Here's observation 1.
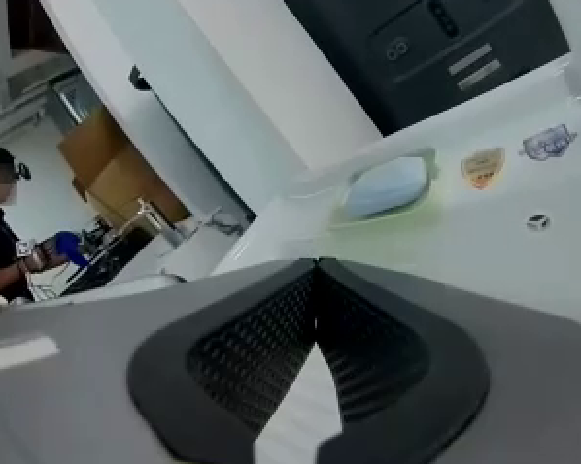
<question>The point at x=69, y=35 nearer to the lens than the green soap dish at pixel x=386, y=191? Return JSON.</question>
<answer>{"value": false}</answer>
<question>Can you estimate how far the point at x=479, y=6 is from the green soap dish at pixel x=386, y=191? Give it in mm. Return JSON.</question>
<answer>{"value_mm": 468}</answer>
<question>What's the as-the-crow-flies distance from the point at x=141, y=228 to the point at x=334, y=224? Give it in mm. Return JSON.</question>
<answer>{"value_mm": 1308}</answer>
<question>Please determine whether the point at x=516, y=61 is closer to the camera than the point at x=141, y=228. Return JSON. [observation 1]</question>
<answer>{"value": true}</answer>
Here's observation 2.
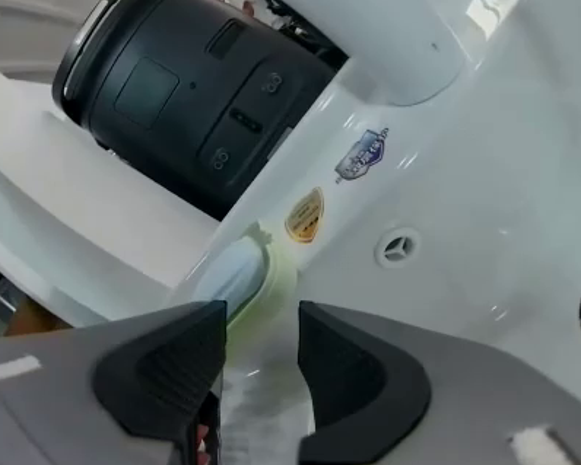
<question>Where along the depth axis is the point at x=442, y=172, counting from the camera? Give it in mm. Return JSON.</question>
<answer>{"value_mm": 101}</answer>
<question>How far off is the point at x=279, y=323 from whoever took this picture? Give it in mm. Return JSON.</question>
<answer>{"value_mm": 150}</answer>
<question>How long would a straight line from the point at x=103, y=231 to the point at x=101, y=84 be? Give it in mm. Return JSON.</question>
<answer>{"value_mm": 406}</answer>
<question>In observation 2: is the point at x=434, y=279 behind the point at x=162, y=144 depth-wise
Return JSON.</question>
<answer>{"value": false}</answer>
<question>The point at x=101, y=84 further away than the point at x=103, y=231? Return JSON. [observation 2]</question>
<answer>{"value": true}</answer>
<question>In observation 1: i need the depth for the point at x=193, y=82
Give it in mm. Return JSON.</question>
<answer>{"value_mm": 419}</answer>
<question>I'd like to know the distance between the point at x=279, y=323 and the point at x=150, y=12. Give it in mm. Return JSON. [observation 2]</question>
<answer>{"value_mm": 690}</answer>
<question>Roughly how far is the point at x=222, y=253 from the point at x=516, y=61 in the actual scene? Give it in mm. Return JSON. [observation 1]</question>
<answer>{"value_mm": 738}</answer>
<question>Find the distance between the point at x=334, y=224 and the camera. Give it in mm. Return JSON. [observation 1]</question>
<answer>{"value_mm": 315}</answer>
